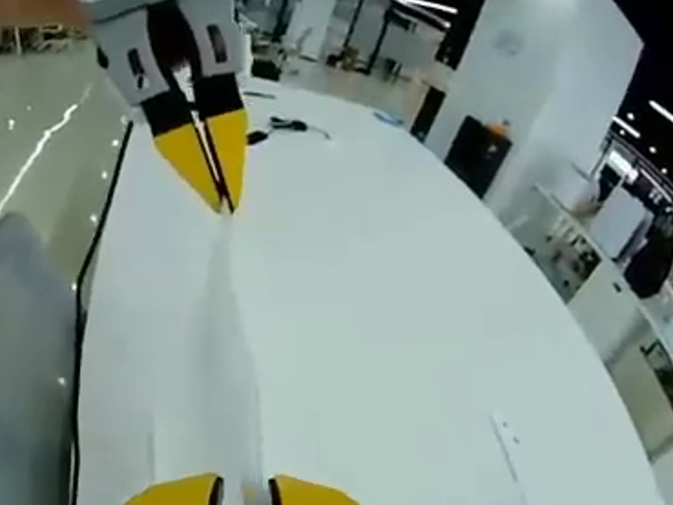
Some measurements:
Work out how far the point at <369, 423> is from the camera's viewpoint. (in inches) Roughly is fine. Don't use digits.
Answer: Seventeen inches.
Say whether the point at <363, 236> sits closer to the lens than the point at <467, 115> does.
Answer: Yep.
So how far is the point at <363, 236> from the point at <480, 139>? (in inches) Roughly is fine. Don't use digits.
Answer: Eighty-nine inches.
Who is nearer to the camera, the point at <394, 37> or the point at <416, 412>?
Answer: The point at <416, 412>.
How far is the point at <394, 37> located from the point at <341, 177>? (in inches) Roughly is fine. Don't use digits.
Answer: Two hundred fifteen inches.
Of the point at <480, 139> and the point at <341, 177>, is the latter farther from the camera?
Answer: Nope.
